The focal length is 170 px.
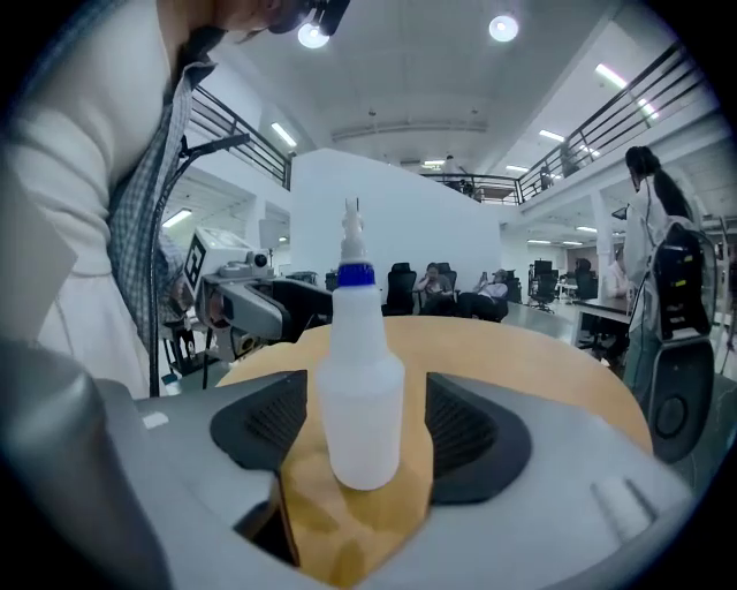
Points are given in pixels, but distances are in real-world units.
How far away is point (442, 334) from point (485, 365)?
0.21 meters

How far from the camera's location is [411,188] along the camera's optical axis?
219.3 centimetres

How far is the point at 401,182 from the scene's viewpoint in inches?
86.34

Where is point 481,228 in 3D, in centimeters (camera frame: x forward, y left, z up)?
(216.3, -159.9, 92.7)

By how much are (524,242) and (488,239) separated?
2316mm

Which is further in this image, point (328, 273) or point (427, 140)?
point (427, 140)

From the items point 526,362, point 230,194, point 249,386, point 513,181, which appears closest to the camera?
point 249,386

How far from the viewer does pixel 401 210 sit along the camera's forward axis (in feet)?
7.28

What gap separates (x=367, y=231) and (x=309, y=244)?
2.747 feet

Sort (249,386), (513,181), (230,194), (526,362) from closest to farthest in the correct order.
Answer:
(249,386) < (526,362) < (230,194) < (513,181)

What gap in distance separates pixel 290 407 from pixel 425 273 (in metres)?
2.34

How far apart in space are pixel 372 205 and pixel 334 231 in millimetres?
626

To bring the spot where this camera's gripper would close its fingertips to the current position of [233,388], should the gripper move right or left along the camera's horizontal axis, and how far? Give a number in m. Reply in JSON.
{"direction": "left", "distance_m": 0.049}

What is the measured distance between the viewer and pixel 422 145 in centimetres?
364.6

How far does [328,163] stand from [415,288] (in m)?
2.24

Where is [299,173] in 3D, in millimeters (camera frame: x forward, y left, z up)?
(2236, 1070, 1825)

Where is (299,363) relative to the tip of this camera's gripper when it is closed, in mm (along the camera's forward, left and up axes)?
(296, 170, -124)

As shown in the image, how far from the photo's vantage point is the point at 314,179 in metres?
2.23

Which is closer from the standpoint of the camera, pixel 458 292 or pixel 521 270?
pixel 458 292

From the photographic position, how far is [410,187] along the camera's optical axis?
2.19 m

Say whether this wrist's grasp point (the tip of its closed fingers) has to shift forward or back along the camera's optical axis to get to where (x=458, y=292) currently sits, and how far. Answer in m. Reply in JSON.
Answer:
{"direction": "forward", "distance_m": 1.915}

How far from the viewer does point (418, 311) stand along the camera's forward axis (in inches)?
91.45

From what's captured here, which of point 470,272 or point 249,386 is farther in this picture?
point 470,272

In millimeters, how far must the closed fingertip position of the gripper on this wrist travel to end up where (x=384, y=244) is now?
2283

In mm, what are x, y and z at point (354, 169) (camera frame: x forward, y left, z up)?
(2195, 233, 1777)

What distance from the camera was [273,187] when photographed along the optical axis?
230.6 centimetres

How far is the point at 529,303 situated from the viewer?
3.32 metres
